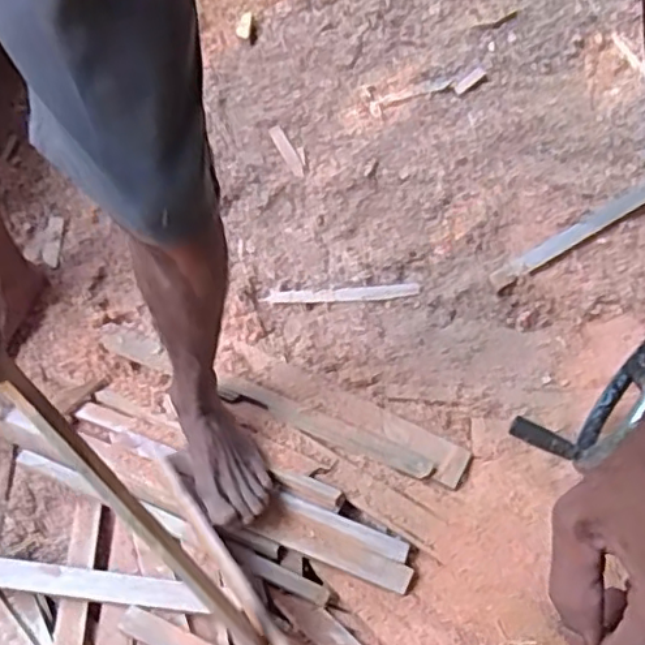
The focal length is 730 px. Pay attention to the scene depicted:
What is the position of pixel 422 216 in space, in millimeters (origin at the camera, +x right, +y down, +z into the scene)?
(155, -152, 1203)

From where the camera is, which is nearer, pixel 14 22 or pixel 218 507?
pixel 14 22

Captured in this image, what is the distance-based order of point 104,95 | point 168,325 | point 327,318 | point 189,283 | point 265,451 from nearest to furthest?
point 104,95
point 189,283
point 168,325
point 265,451
point 327,318

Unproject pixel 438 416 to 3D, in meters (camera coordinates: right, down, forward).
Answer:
(0.157, 0.132, 0.991)

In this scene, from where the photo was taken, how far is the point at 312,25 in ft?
4.45

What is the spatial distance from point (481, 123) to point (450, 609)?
80.9 cm

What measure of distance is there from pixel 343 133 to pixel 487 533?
0.70 metres

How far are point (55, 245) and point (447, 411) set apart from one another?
2.109 ft

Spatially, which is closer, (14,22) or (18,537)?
(14,22)

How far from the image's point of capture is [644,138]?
4.265 feet

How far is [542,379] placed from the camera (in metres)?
1.06

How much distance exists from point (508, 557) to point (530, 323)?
41.7 centimetres

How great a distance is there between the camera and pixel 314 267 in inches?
45.15

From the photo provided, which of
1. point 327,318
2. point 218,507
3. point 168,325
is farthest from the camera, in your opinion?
point 327,318

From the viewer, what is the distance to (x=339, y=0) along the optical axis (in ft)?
4.52

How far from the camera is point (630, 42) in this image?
4.533 feet

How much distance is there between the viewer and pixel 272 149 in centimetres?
126.4

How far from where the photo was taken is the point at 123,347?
1054mm

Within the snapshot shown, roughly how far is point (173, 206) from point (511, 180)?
79.5cm

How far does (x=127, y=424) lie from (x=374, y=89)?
69.4cm

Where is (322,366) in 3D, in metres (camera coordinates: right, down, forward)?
(0.000, 0.068, 1.039)

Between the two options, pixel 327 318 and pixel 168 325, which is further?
pixel 327 318

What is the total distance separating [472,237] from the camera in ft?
3.89
